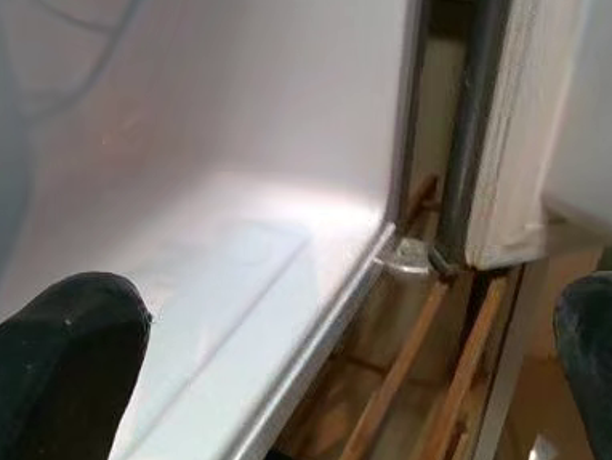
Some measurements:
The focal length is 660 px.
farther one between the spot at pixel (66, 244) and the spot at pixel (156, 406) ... spot at pixel (66, 244)
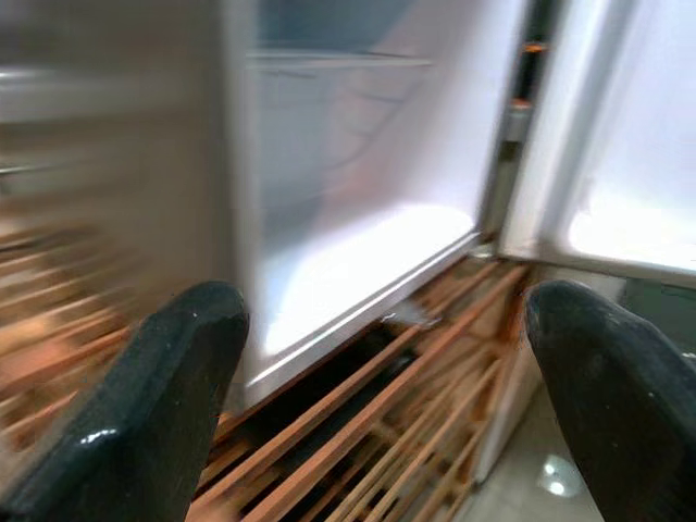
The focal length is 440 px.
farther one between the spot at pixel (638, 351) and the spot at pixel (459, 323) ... spot at pixel (459, 323)
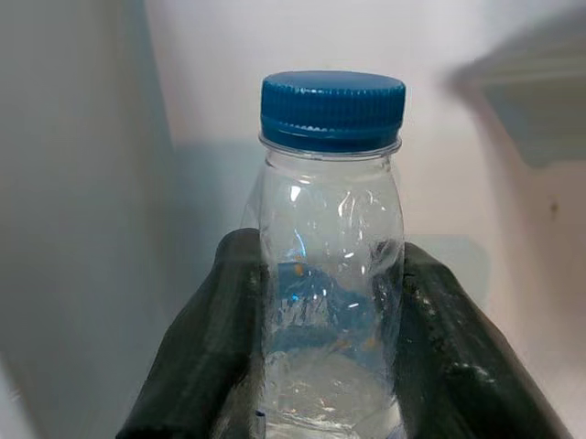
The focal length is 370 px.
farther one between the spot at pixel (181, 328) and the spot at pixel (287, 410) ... spot at pixel (287, 410)
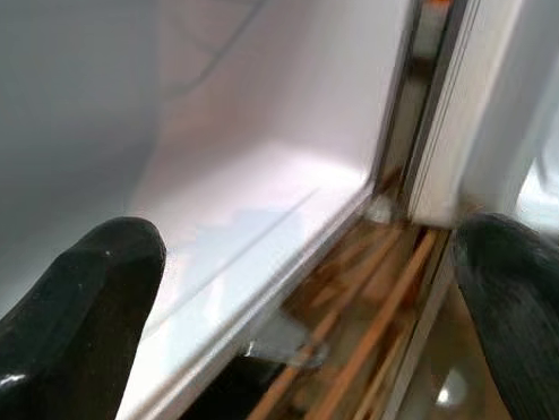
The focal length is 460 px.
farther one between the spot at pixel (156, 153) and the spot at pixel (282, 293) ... spot at pixel (156, 153)
